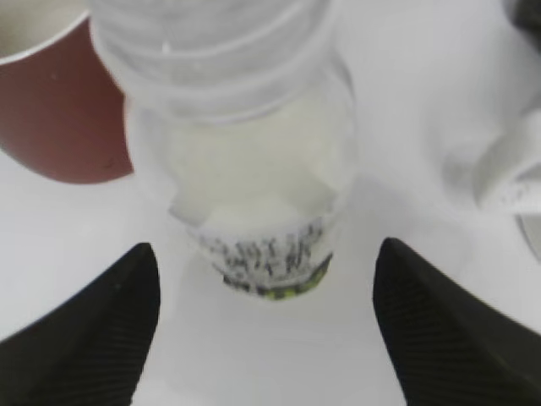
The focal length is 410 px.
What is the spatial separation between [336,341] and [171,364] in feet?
0.218

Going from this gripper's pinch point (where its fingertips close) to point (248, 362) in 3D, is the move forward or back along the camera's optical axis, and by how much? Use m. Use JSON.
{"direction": "forward", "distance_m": 0.043}

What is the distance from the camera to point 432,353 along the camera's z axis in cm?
8.5

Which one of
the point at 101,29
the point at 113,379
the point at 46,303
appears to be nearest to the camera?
the point at 113,379

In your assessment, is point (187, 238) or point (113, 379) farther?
point (187, 238)

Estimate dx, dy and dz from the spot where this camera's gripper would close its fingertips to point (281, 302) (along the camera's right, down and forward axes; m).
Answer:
(0.005, 0.022, 0.050)

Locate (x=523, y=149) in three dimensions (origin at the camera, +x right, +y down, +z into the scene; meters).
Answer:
(0.072, -0.011, 0.120)

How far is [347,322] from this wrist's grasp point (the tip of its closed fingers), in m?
0.061

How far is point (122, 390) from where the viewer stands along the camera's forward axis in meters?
0.096

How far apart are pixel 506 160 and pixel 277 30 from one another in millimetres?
131

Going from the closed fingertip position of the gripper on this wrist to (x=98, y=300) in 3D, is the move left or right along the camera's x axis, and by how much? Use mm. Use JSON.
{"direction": "left", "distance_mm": 35}

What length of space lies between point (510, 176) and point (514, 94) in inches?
3.89

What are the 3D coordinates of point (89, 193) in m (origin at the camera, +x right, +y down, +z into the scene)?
(-0.087, 0.003, 0.197)

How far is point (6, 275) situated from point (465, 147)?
215 mm

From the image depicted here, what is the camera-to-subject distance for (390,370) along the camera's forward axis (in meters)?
0.158

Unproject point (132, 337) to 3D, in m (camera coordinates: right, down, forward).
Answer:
(-0.034, 0.036, 0.100)

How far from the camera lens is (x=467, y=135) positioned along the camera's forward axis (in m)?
0.194

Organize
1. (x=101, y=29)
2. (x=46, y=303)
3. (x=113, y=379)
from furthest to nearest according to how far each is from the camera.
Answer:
(x=46, y=303) → (x=101, y=29) → (x=113, y=379)

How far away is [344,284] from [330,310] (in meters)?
0.012

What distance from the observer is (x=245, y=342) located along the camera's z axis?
0.547 feet

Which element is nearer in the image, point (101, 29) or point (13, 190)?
point (101, 29)

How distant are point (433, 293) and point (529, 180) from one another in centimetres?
9.2

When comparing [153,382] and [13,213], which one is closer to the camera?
[153,382]

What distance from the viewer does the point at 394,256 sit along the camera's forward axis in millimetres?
105

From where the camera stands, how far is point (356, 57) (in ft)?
0.710

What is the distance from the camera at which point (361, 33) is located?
222 mm

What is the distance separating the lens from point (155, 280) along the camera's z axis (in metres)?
0.118
